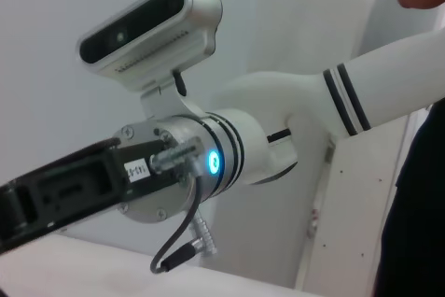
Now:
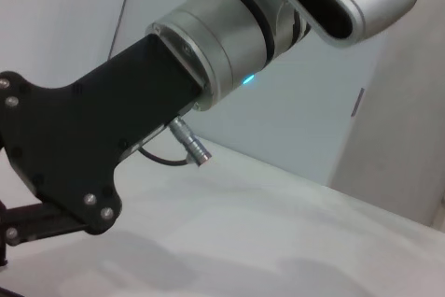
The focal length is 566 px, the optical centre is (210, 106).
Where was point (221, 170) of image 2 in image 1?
[80, 276]
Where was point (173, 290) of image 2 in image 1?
out of view
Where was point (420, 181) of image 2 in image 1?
[285, 217]
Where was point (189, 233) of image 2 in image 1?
out of view
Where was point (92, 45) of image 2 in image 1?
out of view
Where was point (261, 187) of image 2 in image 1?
[129, 288]
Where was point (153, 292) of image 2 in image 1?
out of view
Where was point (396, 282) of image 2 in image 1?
out of view
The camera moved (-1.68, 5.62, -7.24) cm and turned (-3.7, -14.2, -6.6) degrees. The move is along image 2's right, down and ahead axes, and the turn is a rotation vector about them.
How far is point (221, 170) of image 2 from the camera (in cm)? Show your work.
Match in image 1: (80, 276)
Lens distortion: small
Corrected for the turn = (80, 276) rotated by (3.7, 14.2, 6.6) degrees = (207, 225)
Shift in y = 225 − 170 = 55 px
Pixels from centre = 225 − 106 = 119 px
Depth = (focal length × move down − pixels from centre × move ahead) / shift = (566 × 5.62 − 119 × (-7.24)) / 55 = (3180.92 − (-861.56)) / 55 = 4042.48 / 55 = 73.5 cm
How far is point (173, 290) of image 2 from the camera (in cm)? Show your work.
Match in image 1: out of view, so can't triangulate
Depth ≈ 41.6 cm
